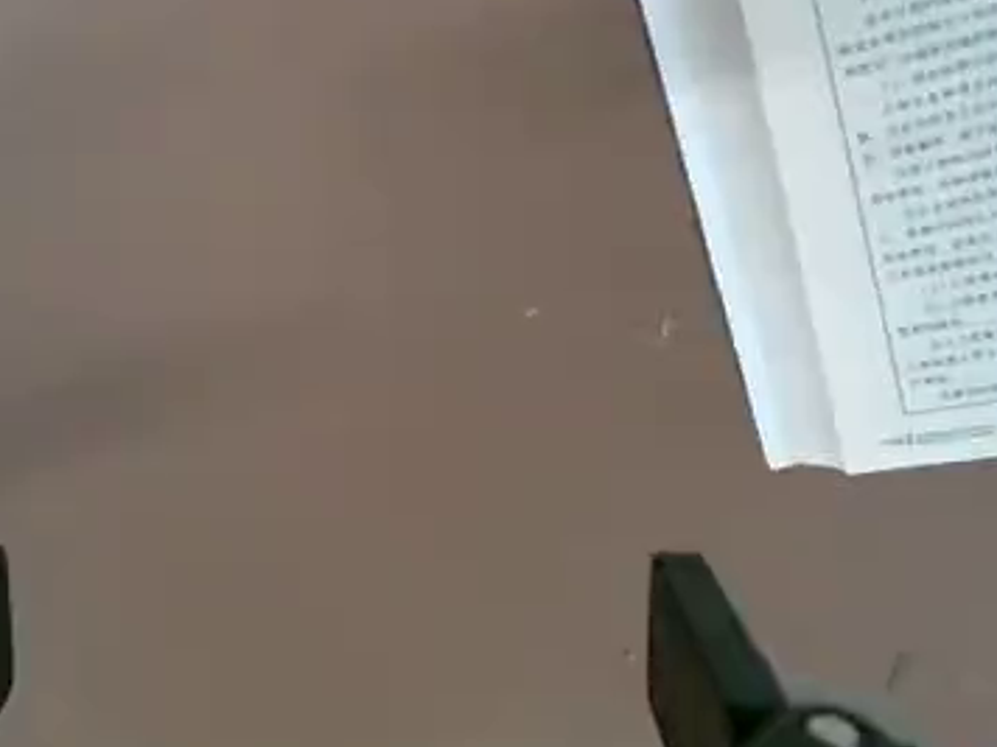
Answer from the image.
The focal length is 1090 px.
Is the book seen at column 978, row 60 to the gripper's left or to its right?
Hmm, right.
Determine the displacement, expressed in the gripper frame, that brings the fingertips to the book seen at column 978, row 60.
It's 0.161 m to the right, 0.074 m up and 0.143 m forward.
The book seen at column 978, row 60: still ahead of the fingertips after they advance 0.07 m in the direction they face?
yes
